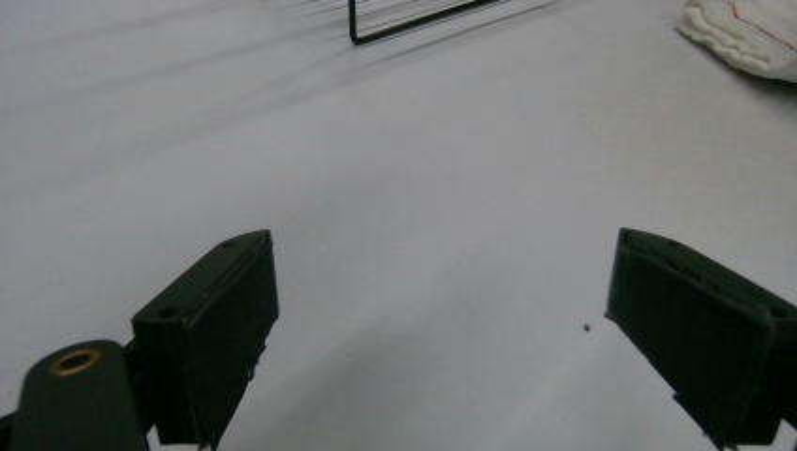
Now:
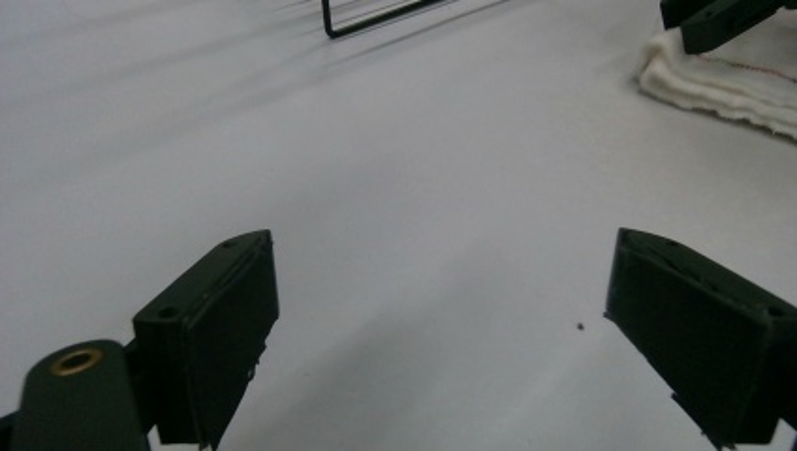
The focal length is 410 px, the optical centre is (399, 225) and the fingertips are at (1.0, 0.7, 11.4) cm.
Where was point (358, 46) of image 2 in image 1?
[383, 51]
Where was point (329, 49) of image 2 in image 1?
[353, 55]
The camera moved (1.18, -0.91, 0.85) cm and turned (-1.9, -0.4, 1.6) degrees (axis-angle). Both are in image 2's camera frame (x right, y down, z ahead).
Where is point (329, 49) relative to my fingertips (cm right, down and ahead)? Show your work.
Same point in image 1: (353, 55)
Lens distortion: small
Without the rotation = (353, 55) rotated by (1.9, 0.4, -1.6) degrees = (350, 40)
Disparity in x = 350 − 329 = 21 px
Pixels from centre = 350 − 399 = -49 px
Depth = (focal length × move right − pixels from centre × move ahead) / disparity = (410 × 1.18 − (-49) × 0.85) / 21 = (483.8 − (-41.65)) / 21 = 525.45 / 21 = 25.0 cm
Right of the camera = (x − centre x) × depth / focal length = (329 − 399) × 25.0 / 410 = -4.3 cm
Down from the camera = (y − centre y) × depth / focal length = (49 − 225) × 25.0 / 410 = -10.7 cm
From the fingertips = (right, down, depth) − fingertips = (-4.3, -10.7, 25.0) − (1.0, 0.7, 11.4) = (-5.3, -11.4, 13.6) cm
Would closing now pinch that exact spot? no
